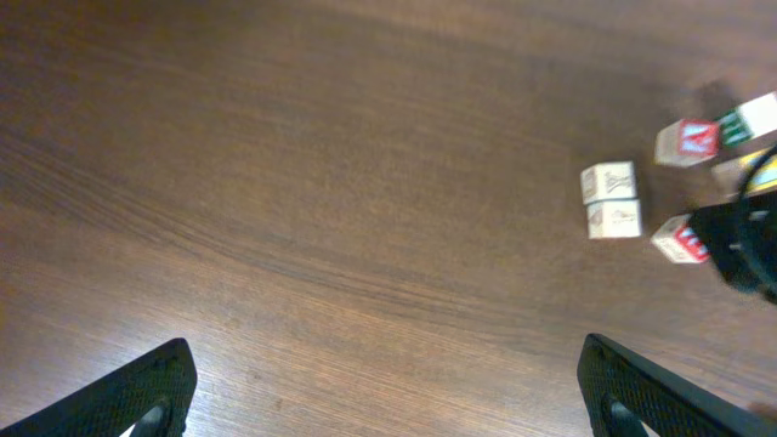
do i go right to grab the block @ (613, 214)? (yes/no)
yes
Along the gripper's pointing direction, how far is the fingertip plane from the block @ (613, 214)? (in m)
about 0.225 metres
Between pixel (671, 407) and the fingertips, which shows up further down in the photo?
pixel (671, 407)
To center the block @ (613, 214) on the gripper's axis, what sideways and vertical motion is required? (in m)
0.187 metres to the right, 0.068 metres down
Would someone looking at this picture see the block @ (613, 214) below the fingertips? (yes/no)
no
